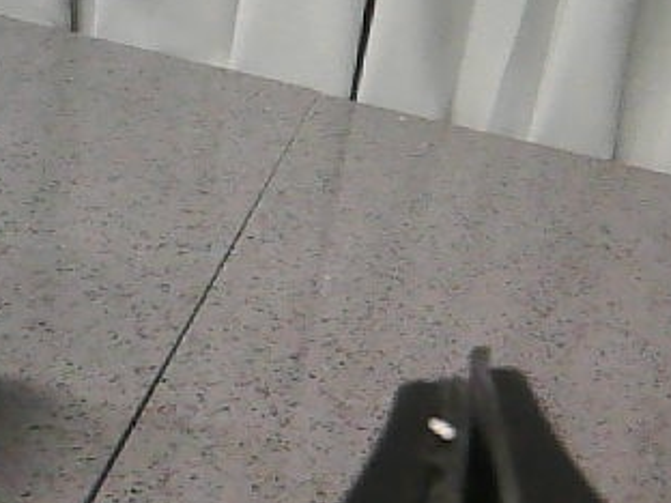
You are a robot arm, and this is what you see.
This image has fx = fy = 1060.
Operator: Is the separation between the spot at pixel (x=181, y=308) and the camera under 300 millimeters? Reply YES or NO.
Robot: NO
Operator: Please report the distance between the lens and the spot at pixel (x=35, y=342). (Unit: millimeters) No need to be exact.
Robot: approximately 462 millimeters
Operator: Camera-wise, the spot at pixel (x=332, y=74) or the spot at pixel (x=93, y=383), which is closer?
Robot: the spot at pixel (x=93, y=383)
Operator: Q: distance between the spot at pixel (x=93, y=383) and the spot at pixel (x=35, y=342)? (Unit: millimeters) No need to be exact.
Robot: approximately 36 millimeters
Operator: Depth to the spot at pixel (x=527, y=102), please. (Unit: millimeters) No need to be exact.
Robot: approximately 724 millimeters
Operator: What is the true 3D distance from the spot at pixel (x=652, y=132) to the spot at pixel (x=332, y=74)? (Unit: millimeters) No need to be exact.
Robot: approximately 228 millimeters
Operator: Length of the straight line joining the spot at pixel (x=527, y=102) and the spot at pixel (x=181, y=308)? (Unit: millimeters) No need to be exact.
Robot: approximately 330 millimeters
